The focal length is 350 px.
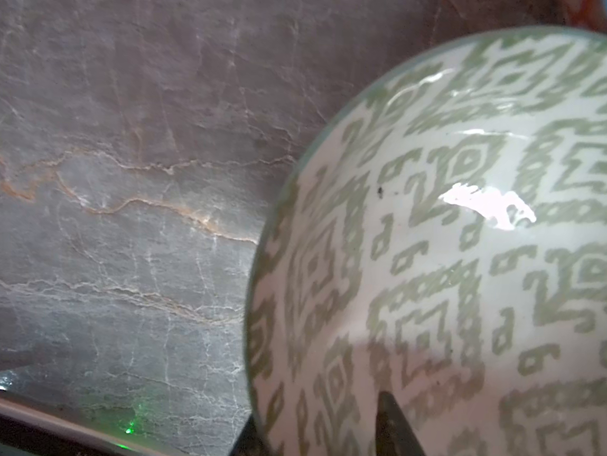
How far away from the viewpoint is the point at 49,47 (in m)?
0.138

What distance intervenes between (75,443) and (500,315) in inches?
8.88

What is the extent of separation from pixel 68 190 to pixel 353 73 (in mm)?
126

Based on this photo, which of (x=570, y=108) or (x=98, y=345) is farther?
(x=98, y=345)

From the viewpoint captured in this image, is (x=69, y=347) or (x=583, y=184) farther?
(x=69, y=347)

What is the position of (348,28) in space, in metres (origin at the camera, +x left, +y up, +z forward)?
(-0.017, 0.069, 0.128)

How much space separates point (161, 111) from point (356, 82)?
0.252ft

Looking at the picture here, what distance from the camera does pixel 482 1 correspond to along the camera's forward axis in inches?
4.77

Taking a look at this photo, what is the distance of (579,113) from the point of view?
82 millimetres

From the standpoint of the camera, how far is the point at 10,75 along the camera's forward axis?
14.3 centimetres

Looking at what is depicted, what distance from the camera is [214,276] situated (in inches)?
6.45

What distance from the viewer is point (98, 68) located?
139 millimetres

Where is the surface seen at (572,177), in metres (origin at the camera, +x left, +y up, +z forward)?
(-0.077, 0.014, 0.097)

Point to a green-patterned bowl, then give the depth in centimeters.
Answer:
[508, 279], 11.5 centimeters

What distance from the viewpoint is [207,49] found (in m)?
0.134

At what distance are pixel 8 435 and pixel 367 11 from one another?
9.90 inches

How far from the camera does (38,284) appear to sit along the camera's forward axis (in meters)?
0.172

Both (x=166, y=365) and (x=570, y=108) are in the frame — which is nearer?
(x=570, y=108)
